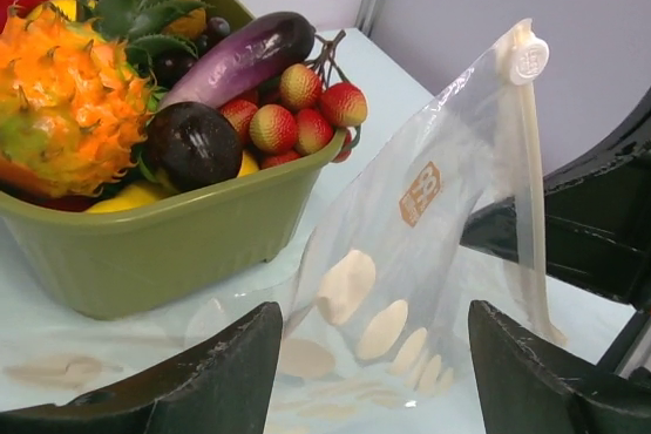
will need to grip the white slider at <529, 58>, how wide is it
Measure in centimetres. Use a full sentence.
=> The breadth of the white slider at <529, 58> is about 1.2 centimetres.
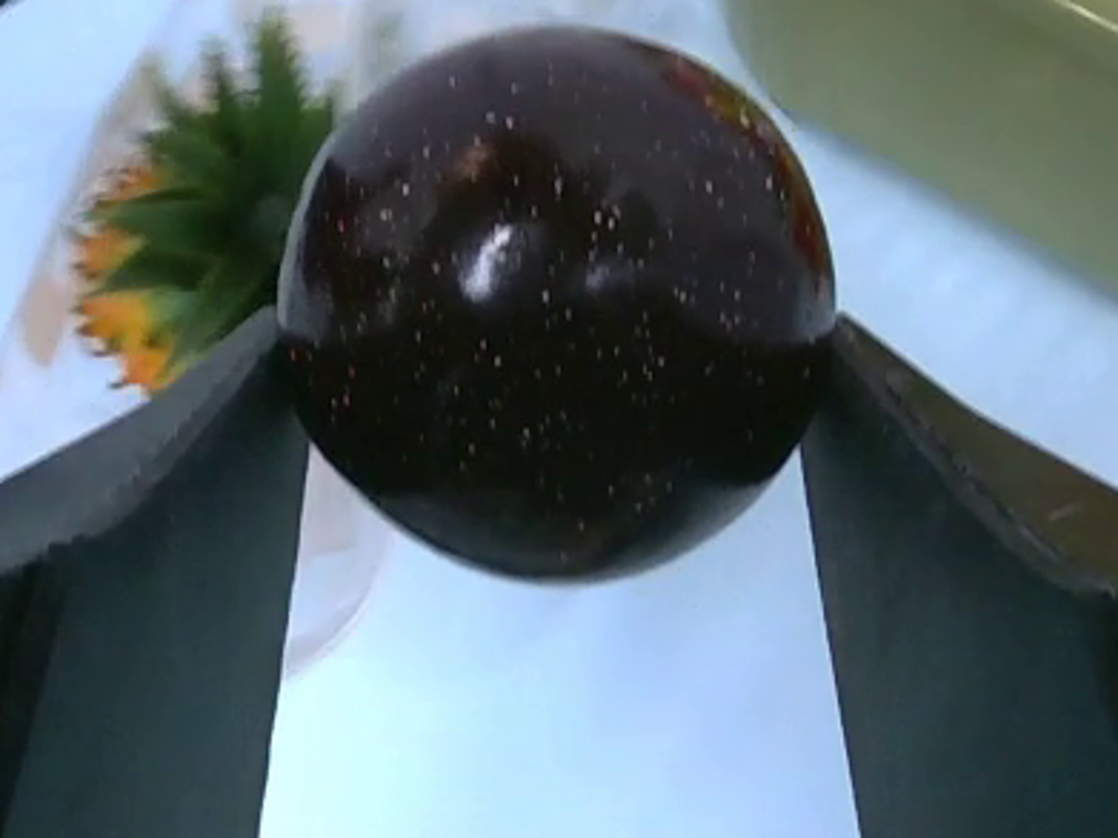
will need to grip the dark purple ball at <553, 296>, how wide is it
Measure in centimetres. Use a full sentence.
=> The breadth of the dark purple ball at <553, 296> is about 6.3 centimetres.
